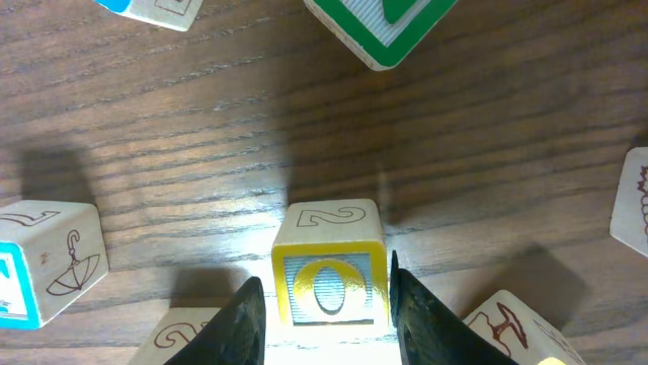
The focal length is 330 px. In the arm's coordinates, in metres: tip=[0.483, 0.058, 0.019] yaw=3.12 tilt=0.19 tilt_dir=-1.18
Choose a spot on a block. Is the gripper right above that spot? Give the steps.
Block: pixel (53, 249)
Where the gripper would land: (319, 301)
Gap right in the picture ≈ -0.084 m
Gap up in the picture ≈ 0.011 m
Picture right, in the arm's axes = (cos(yaw), sin(yaw)) = (cos(3.12), sin(3.12)) = (-1.000, 0.022)
Picture up, in the arm's axes = (-sin(yaw), cos(yaw)) = (-0.022, -1.000)
Move = gap right × picture right + gap up × picture up = -0.084 × (-1.000, 0.022) + 0.011 × (-0.022, -1.000) = (0.084, -0.013) m
New position = tip + move = (0.483, 0.058) + (0.084, -0.013) = (0.567, 0.045) m
Distance to move = √(0.084² + (-0.013)²) = 0.085 m
Lined up (within 0.02 m)? 0.085 ≥ 0.02, so no
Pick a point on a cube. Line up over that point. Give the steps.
Cube: pixel (329, 254)
Where the gripper would land: (319, 301)
Gap right in the picture ≈ 0.003 m
Gap up in the picture ≈ 0.018 m
Picture right, in the arm's axes = (cos(yaw), sin(yaw)) = (cos(3.12), sin(3.12)) = (-1.000, 0.022)
Picture up, in the arm's axes = (-sin(yaw), cos(yaw)) = (-0.022, -1.000)
Move = gap right × picture right + gap up × picture up = 0.003 × (-1.000, 0.022) + 0.018 × (-0.022, -1.000) = (-0.003, -0.018) m
New position = tip + move = (0.483, 0.058) + (-0.003, -0.018) = (0.480, 0.040) m
Distance to move = √((-0.003)² + (-0.018)²) = 0.018 m
Lined up already (within 0.02 m)? 0.018 < 0.02, so yes
